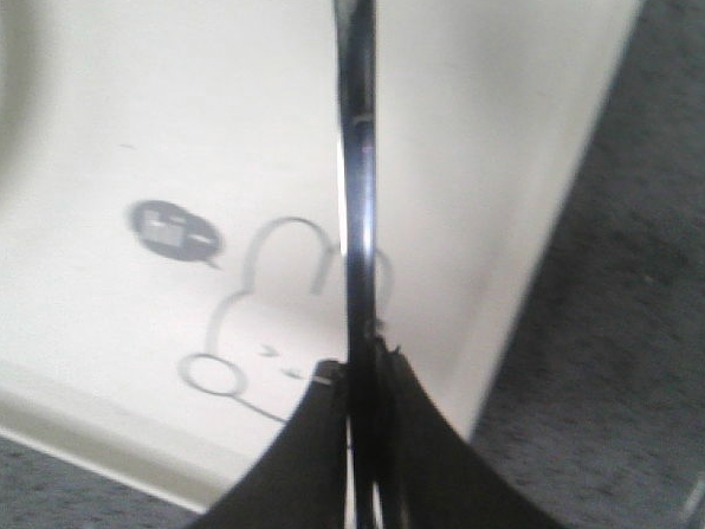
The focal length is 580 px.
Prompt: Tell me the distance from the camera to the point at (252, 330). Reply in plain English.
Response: 20 cm.

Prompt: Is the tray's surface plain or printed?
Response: The tray's surface is printed with a simple line drawing.

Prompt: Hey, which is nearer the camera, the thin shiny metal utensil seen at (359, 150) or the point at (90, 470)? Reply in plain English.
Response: I'd say the thin shiny metal utensil seen at (359, 150).

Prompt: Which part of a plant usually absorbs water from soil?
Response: The roots

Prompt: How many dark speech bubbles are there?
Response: One

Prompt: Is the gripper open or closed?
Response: The gripper is closed around a thin, shiny object.

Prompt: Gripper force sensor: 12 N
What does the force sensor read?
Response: The gripper force sensor reads 12 N.

